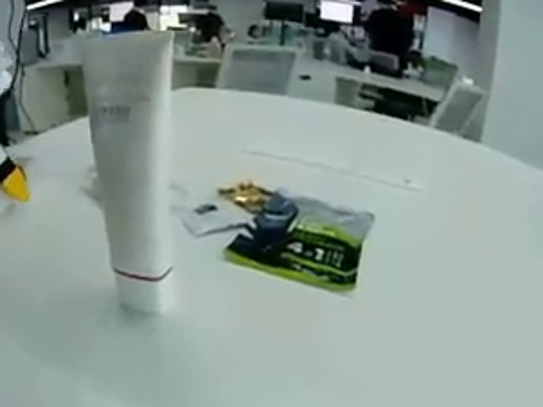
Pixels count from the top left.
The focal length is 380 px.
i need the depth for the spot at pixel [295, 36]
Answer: roughly 550.7 cm
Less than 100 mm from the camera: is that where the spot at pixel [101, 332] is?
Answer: no
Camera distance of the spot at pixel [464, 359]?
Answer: roughly 24.5 cm
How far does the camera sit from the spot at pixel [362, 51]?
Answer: roughly 355.9 cm
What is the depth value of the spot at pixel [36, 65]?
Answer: roughly 318.9 cm
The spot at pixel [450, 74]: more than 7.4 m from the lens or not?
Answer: no
